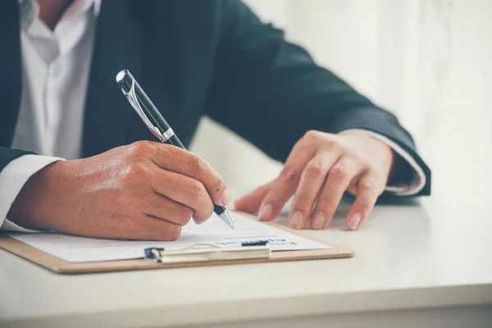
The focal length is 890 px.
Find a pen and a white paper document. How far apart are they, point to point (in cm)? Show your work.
Pen: pixel (157, 124), depth ≈ 65.7 cm
White paper document: pixel (188, 239), depth ≈ 64.0 cm
Offset in the image plane ≈ 8.6 cm
Depth offset = 65.7 − 64.0 = 1.7 cm
Straight-line distance = √(offset in the image plane² + depth offset²) = √(8.6² + 1.7²) = 8.8 cm
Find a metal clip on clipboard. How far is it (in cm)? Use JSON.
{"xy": [209, 252], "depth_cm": 57.8}
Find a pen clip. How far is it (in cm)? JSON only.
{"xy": [141, 111], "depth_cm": 64.9}
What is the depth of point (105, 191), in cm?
63.3
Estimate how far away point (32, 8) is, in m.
0.89
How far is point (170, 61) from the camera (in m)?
0.96
